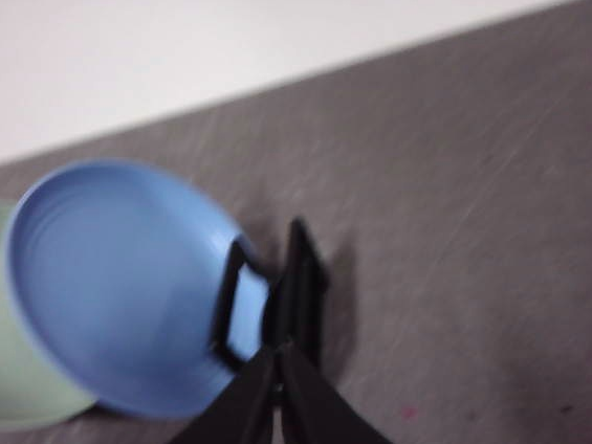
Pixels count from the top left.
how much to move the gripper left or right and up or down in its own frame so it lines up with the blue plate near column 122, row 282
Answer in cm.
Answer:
left: 11.1, down: 7.5
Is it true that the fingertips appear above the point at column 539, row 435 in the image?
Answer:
yes
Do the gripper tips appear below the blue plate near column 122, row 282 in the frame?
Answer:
yes
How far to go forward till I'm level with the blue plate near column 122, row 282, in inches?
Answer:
8.1
